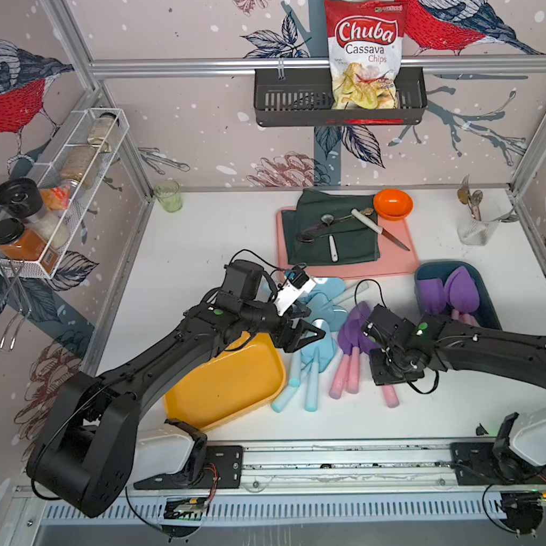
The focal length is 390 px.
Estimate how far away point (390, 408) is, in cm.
81.1
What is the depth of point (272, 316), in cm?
72.8
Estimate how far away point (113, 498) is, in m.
0.434
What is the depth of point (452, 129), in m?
1.150
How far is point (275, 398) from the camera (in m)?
0.797
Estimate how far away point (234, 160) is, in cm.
120.7
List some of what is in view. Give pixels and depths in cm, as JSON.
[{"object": "white handled small spoon", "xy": [333, 248], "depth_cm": 107.3}, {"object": "white wire spice rack", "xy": [53, 205], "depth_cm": 69.6}, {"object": "orange bowl", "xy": [388, 204], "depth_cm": 113.1}, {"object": "clear cup with utensils", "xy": [471, 228], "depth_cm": 103.3}, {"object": "small green glass", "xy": [167, 191], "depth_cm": 118.6}, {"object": "dark green cloth", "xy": [323, 230], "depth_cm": 112.1}]
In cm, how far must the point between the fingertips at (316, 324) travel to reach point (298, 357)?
10.9
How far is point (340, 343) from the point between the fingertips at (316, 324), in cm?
13.3
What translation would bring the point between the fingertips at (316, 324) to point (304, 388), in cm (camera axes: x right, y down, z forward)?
-2.5, 14.6, 3.1
